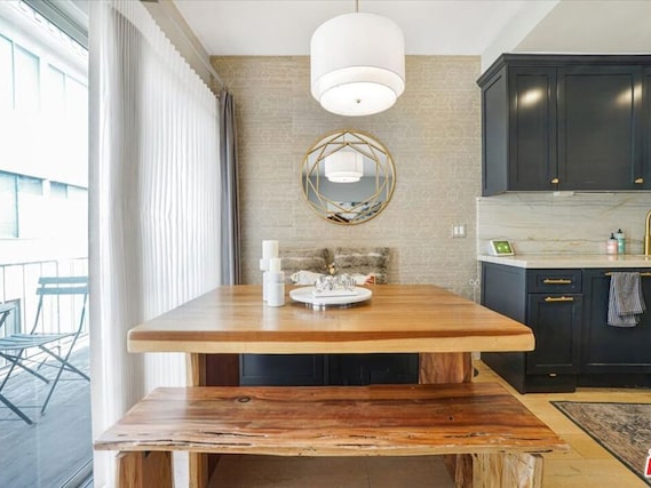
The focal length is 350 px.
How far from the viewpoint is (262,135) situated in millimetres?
3332

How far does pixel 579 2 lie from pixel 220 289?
2885mm

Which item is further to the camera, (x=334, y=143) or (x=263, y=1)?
(x=334, y=143)

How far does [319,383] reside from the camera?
8.05 feet

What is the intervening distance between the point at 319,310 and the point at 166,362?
4.24 ft

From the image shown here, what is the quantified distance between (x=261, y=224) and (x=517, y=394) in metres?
2.56

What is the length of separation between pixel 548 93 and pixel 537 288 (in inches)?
62.2

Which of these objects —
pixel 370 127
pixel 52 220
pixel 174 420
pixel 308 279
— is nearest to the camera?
pixel 174 420

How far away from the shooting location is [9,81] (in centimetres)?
128

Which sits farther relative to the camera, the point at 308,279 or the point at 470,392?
the point at 308,279

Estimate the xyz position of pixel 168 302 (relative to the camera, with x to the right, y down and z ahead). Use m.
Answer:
(-0.96, 0.36, 2.19)

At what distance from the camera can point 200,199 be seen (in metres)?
2.71

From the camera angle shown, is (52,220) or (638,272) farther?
(638,272)

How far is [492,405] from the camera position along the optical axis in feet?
4.24

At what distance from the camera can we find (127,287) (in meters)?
1.73

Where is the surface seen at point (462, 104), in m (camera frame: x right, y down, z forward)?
(1.30, -1.32, 3.29)

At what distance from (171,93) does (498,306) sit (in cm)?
294

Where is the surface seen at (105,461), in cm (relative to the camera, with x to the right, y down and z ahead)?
(-101, 100, 164)

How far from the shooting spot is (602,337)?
257 cm

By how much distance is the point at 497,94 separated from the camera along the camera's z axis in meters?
2.94

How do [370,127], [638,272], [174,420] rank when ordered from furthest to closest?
1. [370,127]
2. [638,272]
3. [174,420]

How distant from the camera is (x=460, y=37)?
3000 millimetres

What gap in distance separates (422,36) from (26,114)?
285 cm
